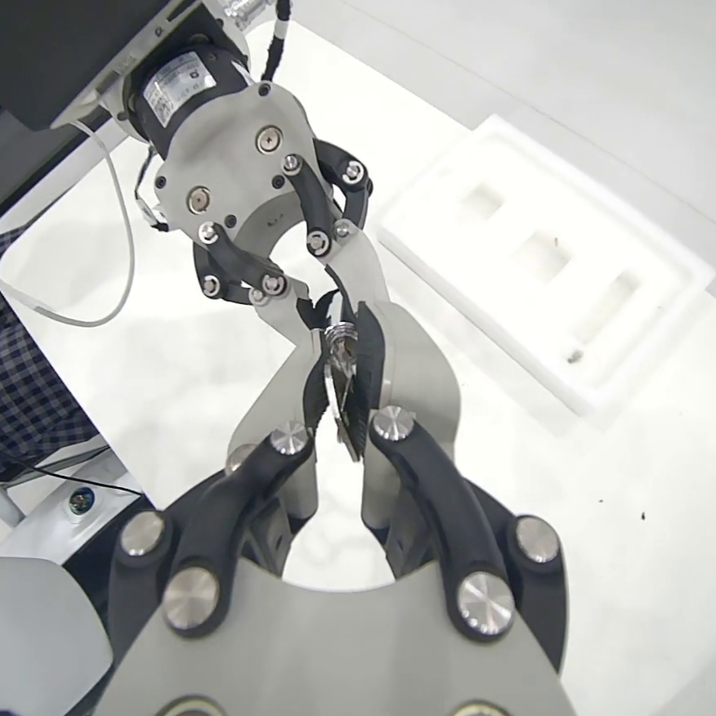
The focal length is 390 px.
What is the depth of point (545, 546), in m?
0.068
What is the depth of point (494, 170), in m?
0.454
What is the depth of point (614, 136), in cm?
112.4
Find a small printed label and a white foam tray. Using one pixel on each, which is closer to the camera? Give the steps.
Small printed label: at (181, 82), depth ≈ 16.0 cm
White foam tray: at (463, 259), depth ≈ 42.9 cm
Depths: 16.0 < 42.9
Closer: small printed label
